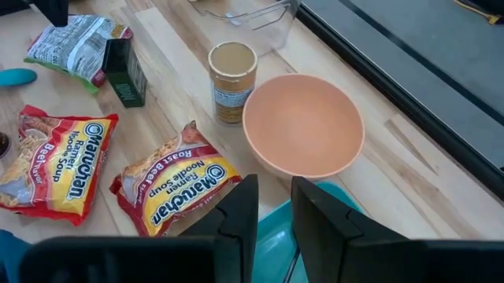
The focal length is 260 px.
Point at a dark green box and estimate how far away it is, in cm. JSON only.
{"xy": [121, 67], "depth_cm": 32.0}
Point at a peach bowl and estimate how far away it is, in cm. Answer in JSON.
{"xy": [303, 125], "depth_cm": 37.4}
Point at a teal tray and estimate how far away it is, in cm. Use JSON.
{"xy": [276, 244], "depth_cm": 30.3}
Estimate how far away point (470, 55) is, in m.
1.839
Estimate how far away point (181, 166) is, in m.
0.294
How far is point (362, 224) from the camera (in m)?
0.064
